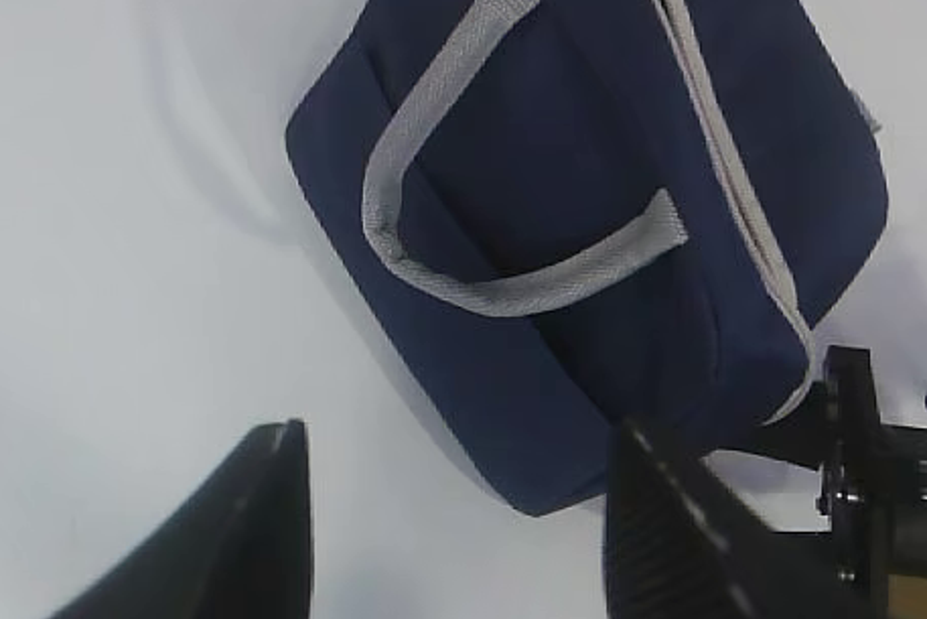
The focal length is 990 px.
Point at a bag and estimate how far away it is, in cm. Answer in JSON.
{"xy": [585, 155], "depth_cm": 36.2}
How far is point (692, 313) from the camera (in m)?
0.35
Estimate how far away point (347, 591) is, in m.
0.47
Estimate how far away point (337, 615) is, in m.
0.46
